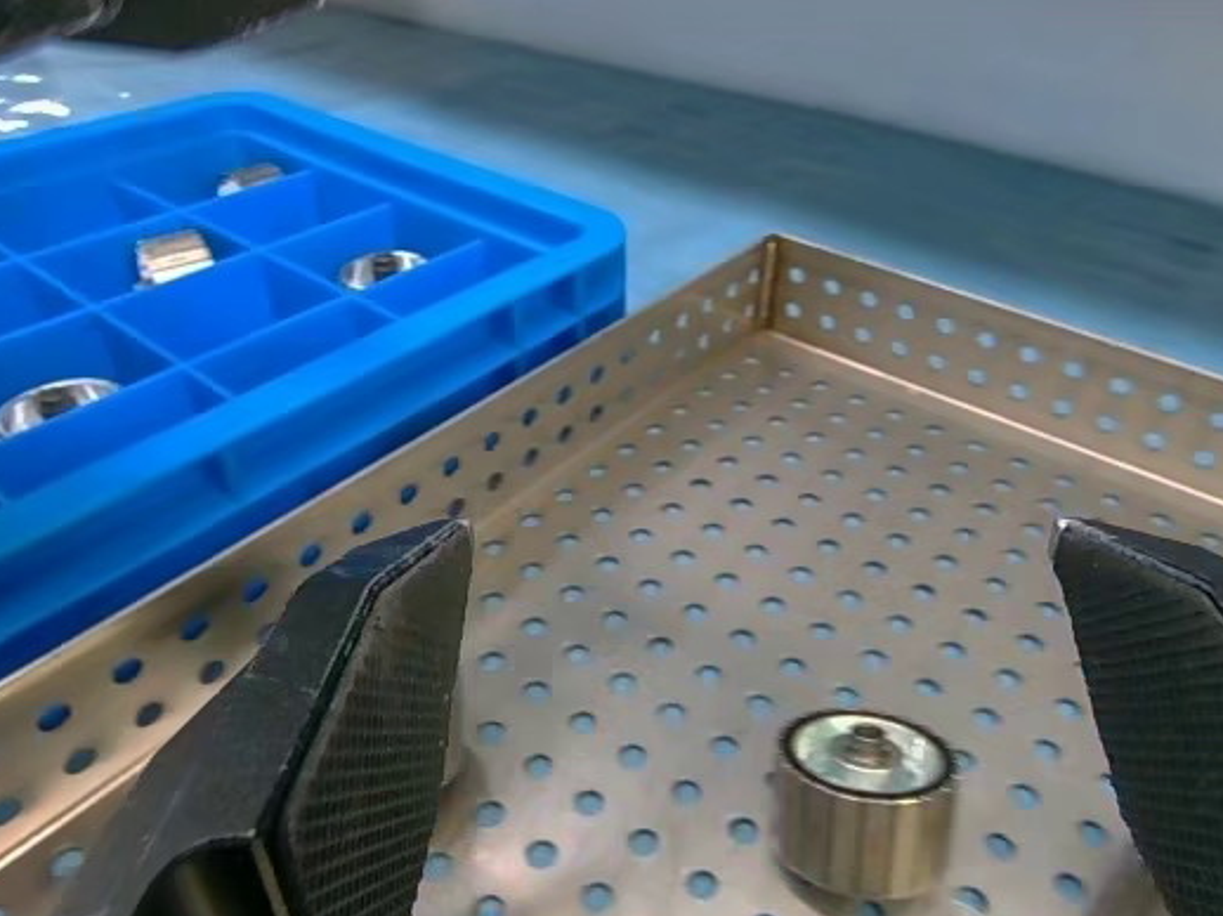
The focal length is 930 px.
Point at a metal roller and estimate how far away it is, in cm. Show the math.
Pixel: (862, 775)
Edge pixels: (858, 895), (869, 714)
Span in the image = sqrt((869 - 858)^2 + (895 - 714)^2) = 181 px
Actual span ≈ 3.4 cm
Distance = focal length * actual span / span in the image = 930 * 3.4 / 181 = 17.5 cm
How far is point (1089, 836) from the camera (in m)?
0.197
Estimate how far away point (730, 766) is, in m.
0.208
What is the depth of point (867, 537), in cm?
27.2
